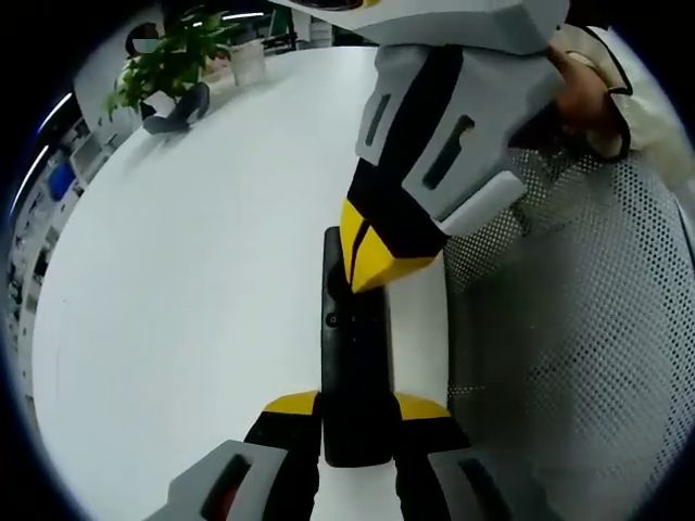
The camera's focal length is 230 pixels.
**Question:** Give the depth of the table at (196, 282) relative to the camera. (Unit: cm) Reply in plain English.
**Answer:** The depth of the table at (196, 282) is 15.5 centimetres.

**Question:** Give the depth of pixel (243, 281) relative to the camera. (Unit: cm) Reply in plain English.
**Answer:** The depth of pixel (243, 281) is 15.6 centimetres.

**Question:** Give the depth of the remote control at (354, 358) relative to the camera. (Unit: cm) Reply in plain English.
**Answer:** The depth of the remote control at (354, 358) is 11.3 centimetres.

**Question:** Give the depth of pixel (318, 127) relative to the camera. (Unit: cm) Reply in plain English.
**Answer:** The depth of pixel (318, 127) is 25.4 centimetres.

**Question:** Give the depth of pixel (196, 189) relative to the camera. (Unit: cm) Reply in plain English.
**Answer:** The depth of pixel (196, 189) is 20.6 centimetres.

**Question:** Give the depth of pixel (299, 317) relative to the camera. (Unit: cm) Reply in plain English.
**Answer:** The depth of pixel (299, 317) is 14.6 centimetres.

